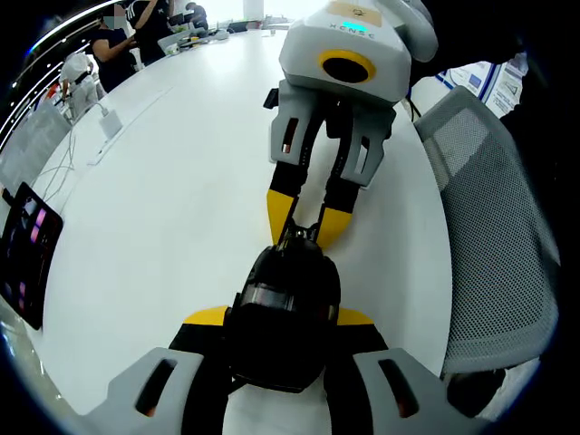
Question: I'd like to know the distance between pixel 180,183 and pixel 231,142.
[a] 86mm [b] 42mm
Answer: a

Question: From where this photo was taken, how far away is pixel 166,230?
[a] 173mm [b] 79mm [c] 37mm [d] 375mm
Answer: a

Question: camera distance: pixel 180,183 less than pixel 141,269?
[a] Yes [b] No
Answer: b

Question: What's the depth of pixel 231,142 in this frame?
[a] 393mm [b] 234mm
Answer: b

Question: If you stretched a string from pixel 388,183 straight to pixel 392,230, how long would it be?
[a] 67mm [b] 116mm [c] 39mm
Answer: a

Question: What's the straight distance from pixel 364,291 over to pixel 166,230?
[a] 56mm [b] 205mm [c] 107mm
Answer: b

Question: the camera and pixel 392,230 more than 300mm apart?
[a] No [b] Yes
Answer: a

